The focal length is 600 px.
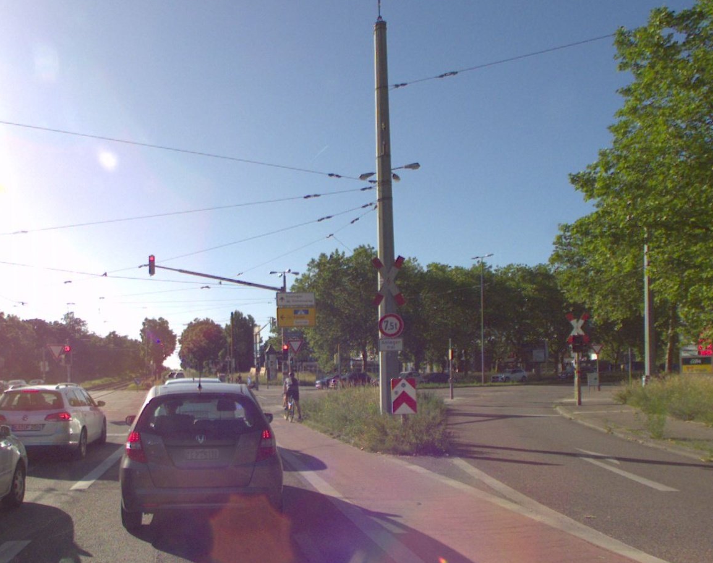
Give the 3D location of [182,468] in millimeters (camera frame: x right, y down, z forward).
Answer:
(-1647, 1735, 5365)

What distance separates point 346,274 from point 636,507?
7173 centimetres

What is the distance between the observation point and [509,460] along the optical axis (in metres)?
11.8

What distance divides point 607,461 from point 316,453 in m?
5.11

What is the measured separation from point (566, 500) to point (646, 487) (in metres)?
1.77

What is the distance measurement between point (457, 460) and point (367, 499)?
4.39m

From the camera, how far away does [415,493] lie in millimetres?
8044

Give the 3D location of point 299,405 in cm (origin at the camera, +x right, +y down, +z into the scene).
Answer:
(-205, 424, 2080)

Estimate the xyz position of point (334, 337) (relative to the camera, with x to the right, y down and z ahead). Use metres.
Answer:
(-3.32, 6.92, 76.67)

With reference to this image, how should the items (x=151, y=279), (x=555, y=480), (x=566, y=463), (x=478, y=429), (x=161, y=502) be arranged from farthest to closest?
(x=151, y=279) → (x=478, y=429) → (x=566, y=463) → (x=555, y=480) → (x=161, y=502)

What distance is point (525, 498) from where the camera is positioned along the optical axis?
26.3ft

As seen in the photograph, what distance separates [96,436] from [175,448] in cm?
806

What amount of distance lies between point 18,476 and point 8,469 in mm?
578

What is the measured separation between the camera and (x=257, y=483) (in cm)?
554

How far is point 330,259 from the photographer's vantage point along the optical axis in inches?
3251

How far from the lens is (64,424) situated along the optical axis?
9885 millimetres

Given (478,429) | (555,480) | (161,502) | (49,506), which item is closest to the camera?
(161,502)

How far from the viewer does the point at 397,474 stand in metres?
9.60

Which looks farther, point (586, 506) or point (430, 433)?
point (430, 433)

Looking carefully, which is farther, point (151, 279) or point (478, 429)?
point (151, 279)

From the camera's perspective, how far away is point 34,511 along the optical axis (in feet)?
19.8

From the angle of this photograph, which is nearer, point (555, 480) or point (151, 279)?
point (555, 480)

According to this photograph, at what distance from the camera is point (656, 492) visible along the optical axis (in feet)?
28.7
